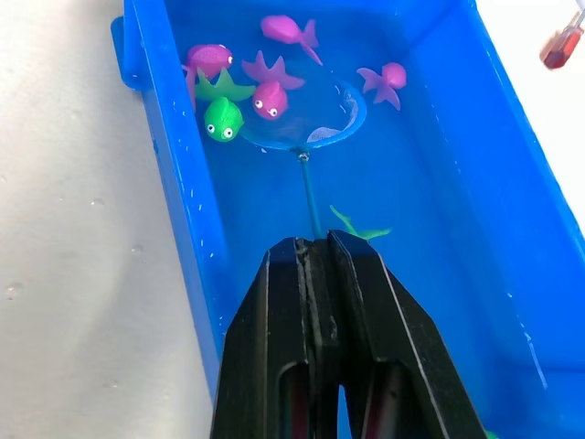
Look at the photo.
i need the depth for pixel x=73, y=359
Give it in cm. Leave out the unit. 14.7
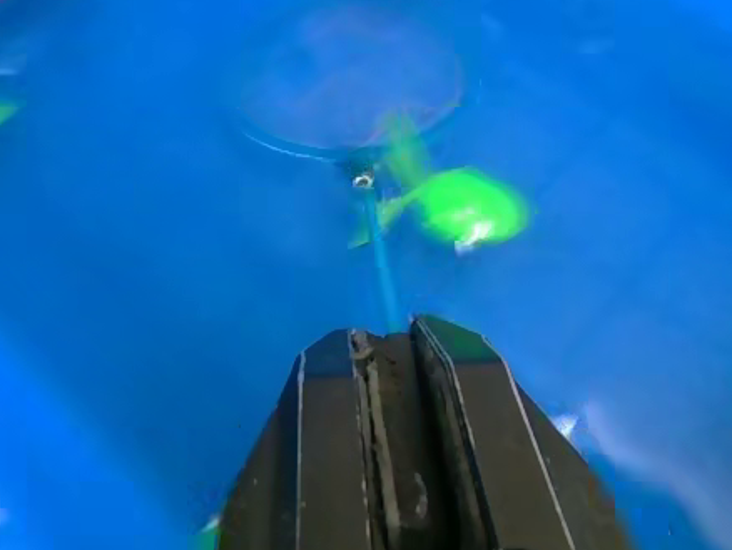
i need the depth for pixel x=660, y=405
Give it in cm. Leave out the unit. 15.0
